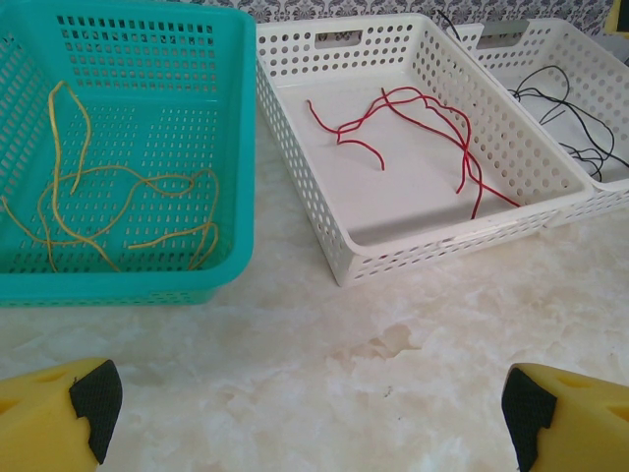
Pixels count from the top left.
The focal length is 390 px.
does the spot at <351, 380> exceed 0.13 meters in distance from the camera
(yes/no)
yes
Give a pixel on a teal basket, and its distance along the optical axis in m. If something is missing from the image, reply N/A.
<247, 147>, 0.306 meters
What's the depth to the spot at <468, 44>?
0.529 meters
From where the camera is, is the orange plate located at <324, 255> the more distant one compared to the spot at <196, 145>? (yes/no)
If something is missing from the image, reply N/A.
N/A
